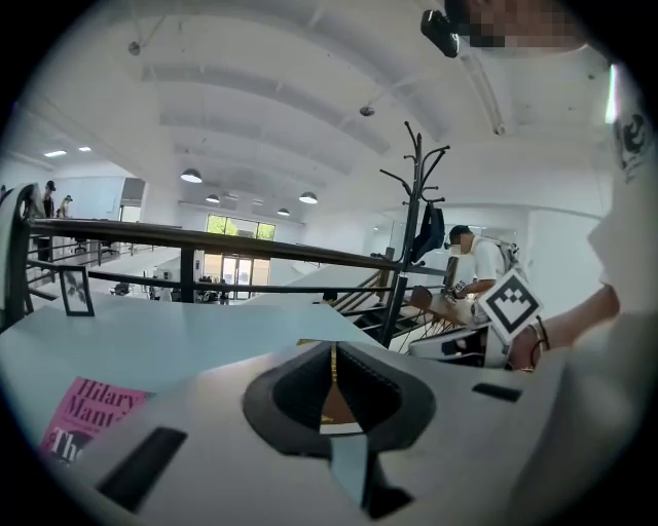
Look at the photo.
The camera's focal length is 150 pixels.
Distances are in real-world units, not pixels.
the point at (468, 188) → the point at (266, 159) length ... 4.95 m.
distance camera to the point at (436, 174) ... 2.28 m.
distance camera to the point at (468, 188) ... 1.83 m.
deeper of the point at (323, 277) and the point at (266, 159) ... The point at (266, 159).
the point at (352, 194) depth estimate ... 4.36 m.
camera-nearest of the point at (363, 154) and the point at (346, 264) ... The point at (346, 264).
